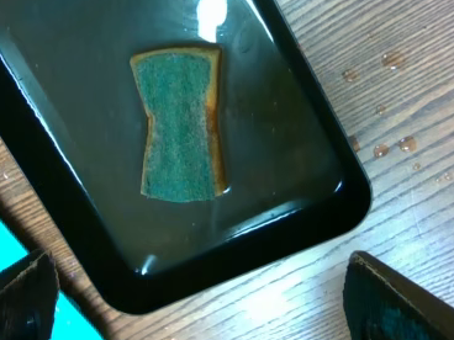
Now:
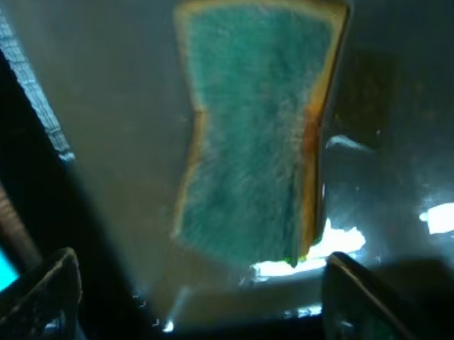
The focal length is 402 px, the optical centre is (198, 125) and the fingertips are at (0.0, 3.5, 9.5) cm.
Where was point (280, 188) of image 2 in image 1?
[198, 152]
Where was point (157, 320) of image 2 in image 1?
[136, 269]
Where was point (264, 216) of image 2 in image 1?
[191, 169]
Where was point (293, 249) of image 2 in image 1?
[210, 187]
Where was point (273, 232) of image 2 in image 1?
[197, 178]
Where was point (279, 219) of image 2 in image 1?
[200, 171]
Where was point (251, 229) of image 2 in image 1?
[184, 178]
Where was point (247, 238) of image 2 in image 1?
[182, 184]
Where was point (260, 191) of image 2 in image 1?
[187, 154]
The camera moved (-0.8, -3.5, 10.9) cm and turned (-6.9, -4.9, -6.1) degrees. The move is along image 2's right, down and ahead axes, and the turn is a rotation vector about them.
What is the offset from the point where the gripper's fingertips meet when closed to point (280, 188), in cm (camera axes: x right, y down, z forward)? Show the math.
Match in image 1: (198, 152)
Lens distortion: small
With the camera's turn undone = (198, 152) rotated by (6.9, 4.9, 6.1) degrees = (232, 105)
Shift in y = 105 - 188 = -83 px
Pixels from centre = 105 - 125 = -20 px
Depth = (focal length · move down - pixels from centre · move ahead) / shift = (402 · (-3.5) - (-20) · 10.9) / (-83) = (-1407 - (-218)) / (-83) = -1189 / (-83) = 14.3 cm
Right of the camera = (x - centre x) · depth / focal length = (280 - 198) · 14.3 / 402 = 2.9 cm
Down from the camera = (y - centre y) · depth / focal length = (188 - 125) · 14.3 / 402 = 2.2 cm
From the fingertips = (right, down, depth) - fingertips = (2.9, 2.2, 14.3) - (0.0, 3.5, 9.5) = (2.9, -1.3, 4.8) cm
Between the fingers? no
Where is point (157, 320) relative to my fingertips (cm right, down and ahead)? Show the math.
Match in image 1: (136, 269)
Lens distortion: small
With the camera's turn undone = (136, 269) rotated by (6.9, 4.9, 6.1) degrees = (161, 210)
Shift in y = 210 - 320 = -110 px
Pixels from centre = 210 - 125 = 85 px
Depth = (focal length · move down - pixels from centre · move ahead) / shift = (402 · (-3.5) - 85 · 10.9) / (-110) = (-1407 - 926.5) / (-110) = -2333.5 / (-110) = 21.2 cm
Right of the camera ≈ -2.2 cm
Down from the camera ≈ 10.5 cm
From the fingertips = (right, down, depth) - fingertips = (-2.2, 10.5, 21.2) - (0.0, 3.5, 9.5) = (-2.2, 7.0, 11.7) cm
Between the fingers? no
